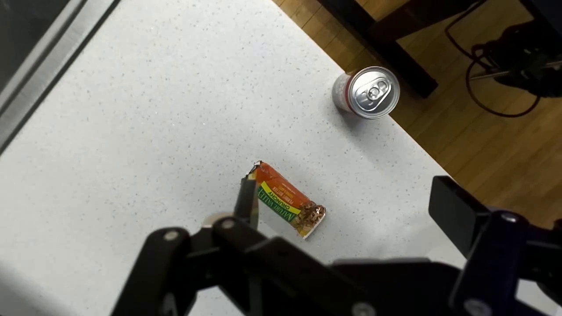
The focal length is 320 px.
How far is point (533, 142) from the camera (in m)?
1.342
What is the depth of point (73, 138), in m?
0.447
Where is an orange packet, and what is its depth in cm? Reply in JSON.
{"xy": [279, 195], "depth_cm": 43.6}
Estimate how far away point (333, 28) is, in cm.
125.8
